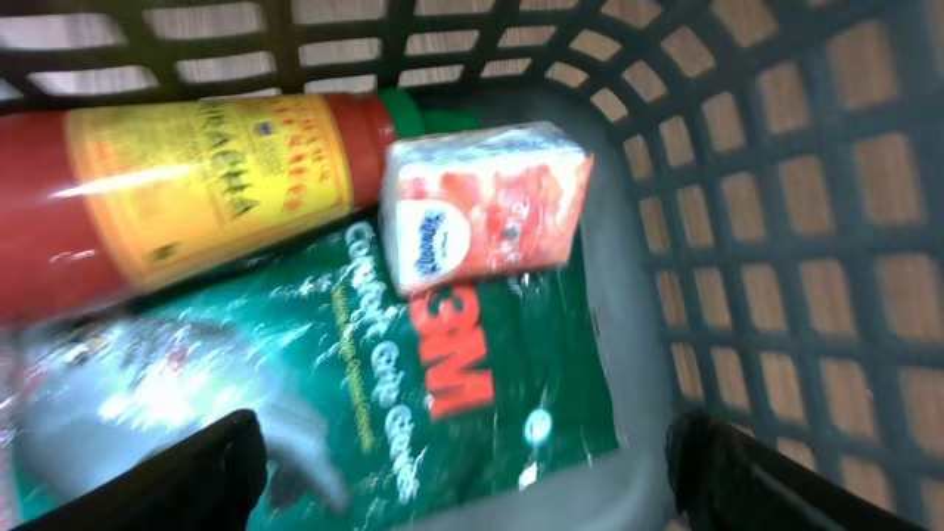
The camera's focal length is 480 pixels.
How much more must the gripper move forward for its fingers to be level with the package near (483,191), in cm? 8.7
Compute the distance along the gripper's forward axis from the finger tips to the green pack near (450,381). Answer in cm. 8.9
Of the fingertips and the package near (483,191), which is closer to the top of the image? The package near (483,191).
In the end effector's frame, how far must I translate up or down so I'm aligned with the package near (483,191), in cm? 2.4 up
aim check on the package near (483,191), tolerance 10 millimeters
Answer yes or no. No.
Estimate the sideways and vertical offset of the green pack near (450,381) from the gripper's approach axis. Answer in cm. 0.9 to the left and 6.0 down
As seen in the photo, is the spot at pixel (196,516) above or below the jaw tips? Below.
